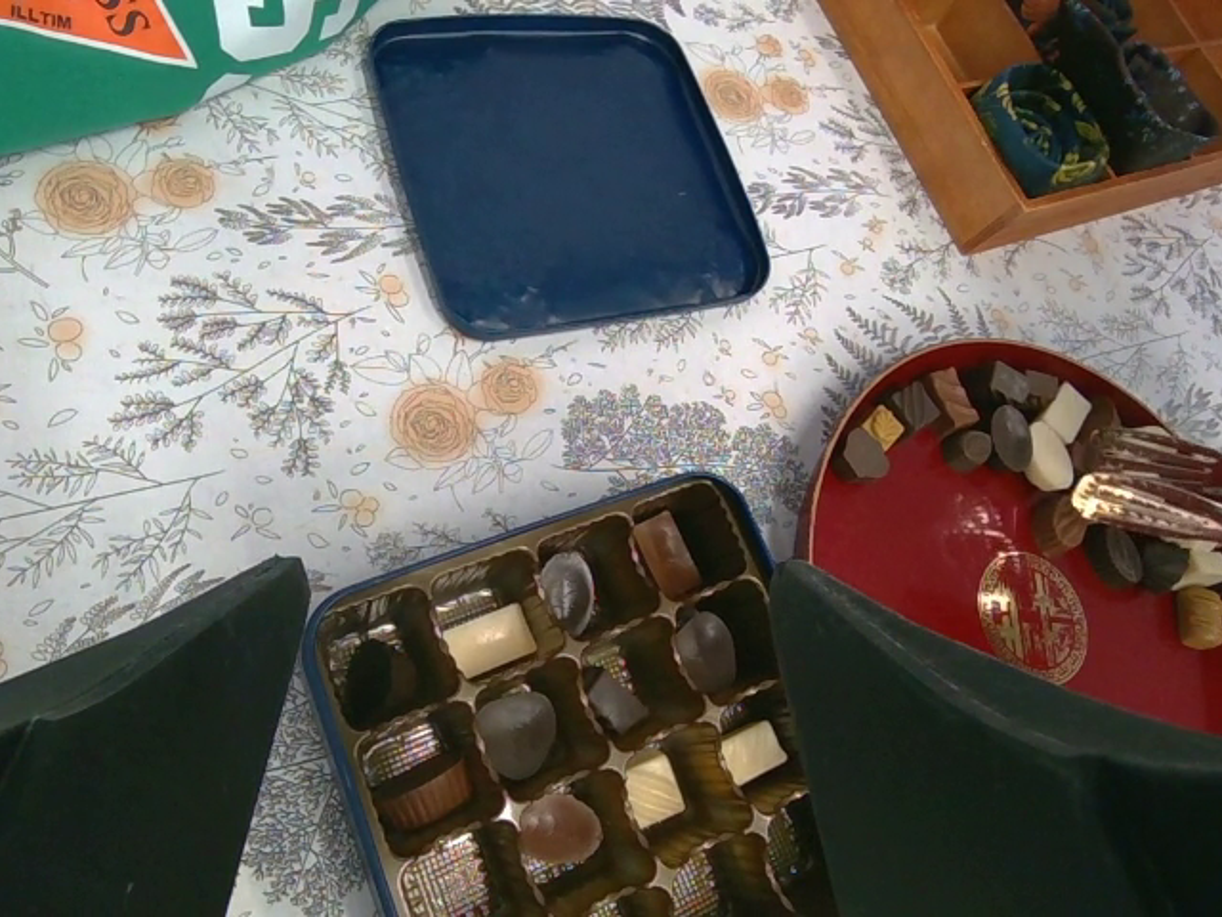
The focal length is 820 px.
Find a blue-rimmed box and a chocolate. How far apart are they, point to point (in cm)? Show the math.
Blue-rimmed box: pixel (734, 849), depth ≈ 32.7 cm
Chocolate: pixel (514, 721), depth ≈ 31.4 cm
Difference in the image plane ≈ 10.3 cm
Depth difference = 32.7 − 31.4 = 1.3 cm
Straight-line distance = √(difference in the image plane² + depth difference²) = √(10.3² + 1.3²) = 10.4 cm
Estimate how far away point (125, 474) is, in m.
0.326
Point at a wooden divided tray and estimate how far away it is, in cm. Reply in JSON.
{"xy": [930, 46], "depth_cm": 48.7}
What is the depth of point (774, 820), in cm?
32.7
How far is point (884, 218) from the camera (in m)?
0.498
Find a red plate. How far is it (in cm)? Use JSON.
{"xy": [919, 535], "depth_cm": 42.3}
